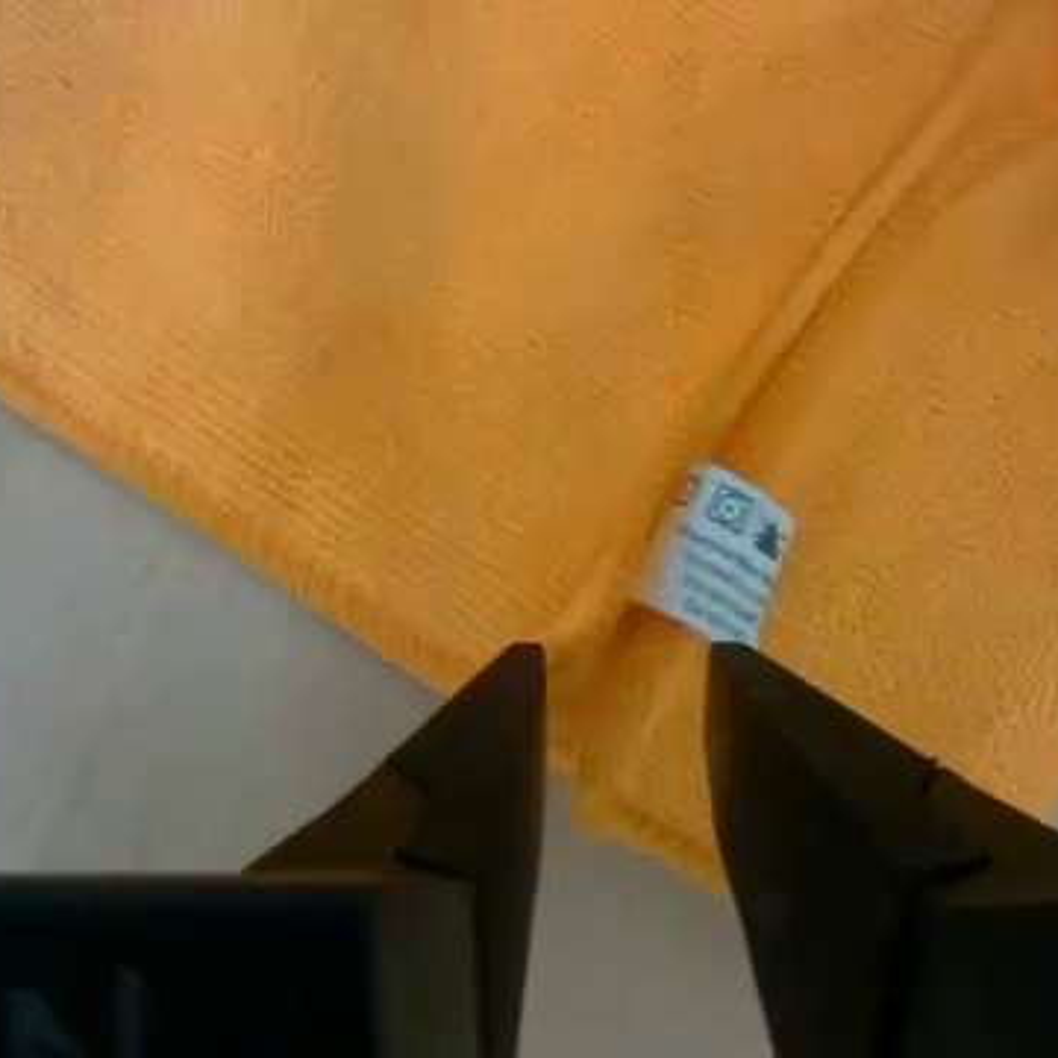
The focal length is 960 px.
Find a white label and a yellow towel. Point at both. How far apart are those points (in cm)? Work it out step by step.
White label: pixel (721, 539), depth ≈ 12.4 cm
Yellow towel: pixel (409, 265), depth ≈ 14.2 cm
Difference across the image ≈ 5.9 cm
Depth difference = 14.2 - 12.4 = 1.8 cm
Distance = sqrt(difference across the image^2 + depth difference^2) = sqrt(5.9^2 + 1.8^2) = 6.2 cm
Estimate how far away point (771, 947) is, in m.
0.084
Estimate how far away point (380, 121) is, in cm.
14.5
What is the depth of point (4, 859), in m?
0.126
